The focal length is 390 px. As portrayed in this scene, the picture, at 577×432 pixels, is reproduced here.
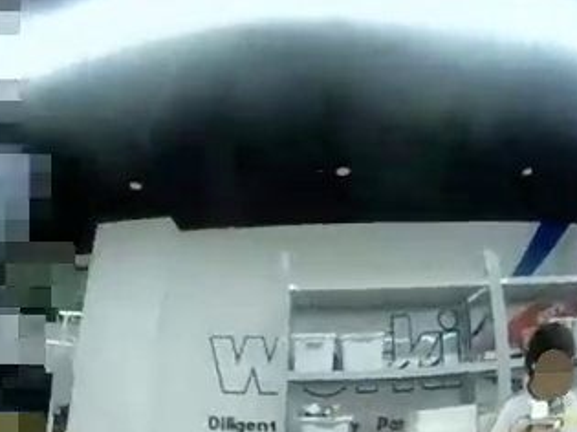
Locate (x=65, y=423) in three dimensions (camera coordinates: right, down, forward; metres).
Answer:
(-1.600, 1.563, 2.229)

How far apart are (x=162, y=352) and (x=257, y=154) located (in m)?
1.720

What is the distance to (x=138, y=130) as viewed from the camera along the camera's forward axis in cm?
237.9

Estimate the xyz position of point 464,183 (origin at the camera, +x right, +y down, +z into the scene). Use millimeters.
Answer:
(1487, -296, 2999)

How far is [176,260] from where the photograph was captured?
10.562 ft

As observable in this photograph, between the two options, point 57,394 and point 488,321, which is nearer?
point 57,394

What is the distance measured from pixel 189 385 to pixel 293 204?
5.459ft

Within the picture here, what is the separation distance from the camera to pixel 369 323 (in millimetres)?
2923

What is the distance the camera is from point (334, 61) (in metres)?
2.119

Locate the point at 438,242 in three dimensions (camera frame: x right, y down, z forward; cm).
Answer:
(135.4, 19.5, 327.1)

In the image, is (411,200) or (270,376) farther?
(411,200)

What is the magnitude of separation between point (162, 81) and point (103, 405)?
2.343m

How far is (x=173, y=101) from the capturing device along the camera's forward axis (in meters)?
2.236

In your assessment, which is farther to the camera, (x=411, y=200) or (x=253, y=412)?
(x=411, y=200)

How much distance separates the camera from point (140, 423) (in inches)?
94.17

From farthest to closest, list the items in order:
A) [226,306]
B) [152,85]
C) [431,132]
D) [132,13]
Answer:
1. [226,306]
2. [431,132]
3. [152,85]
4. [132,13]

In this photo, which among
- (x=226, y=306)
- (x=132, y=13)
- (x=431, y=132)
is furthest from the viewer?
(x=226, y=306)

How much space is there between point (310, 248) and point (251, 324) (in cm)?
81.0

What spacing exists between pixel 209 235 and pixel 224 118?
4.226 ft

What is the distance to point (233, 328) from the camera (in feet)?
9.686

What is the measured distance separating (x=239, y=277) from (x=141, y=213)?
38.95 inches

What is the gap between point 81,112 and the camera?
2165 millimetres

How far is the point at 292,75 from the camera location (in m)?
2.187
